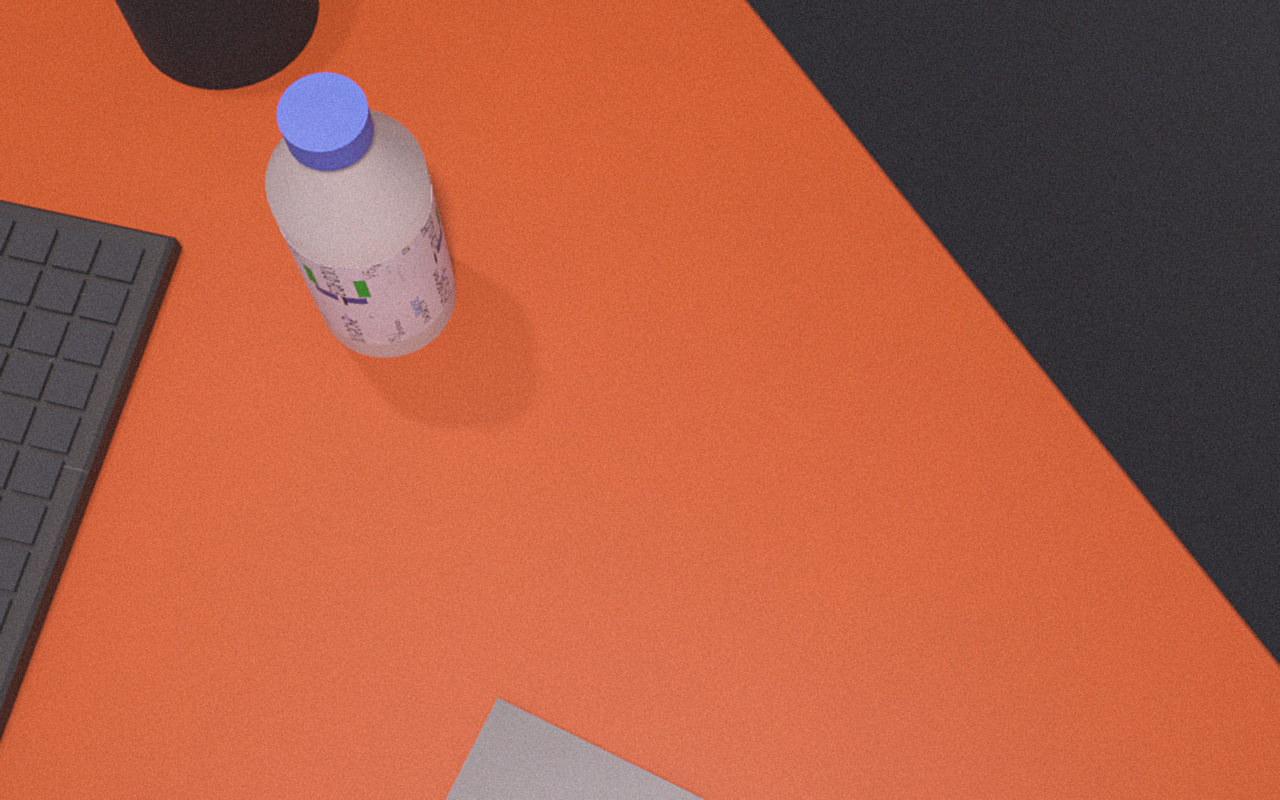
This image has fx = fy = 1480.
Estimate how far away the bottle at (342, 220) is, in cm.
53.1
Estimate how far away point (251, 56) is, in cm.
64.2
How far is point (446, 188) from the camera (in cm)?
64.4
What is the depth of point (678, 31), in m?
0.673
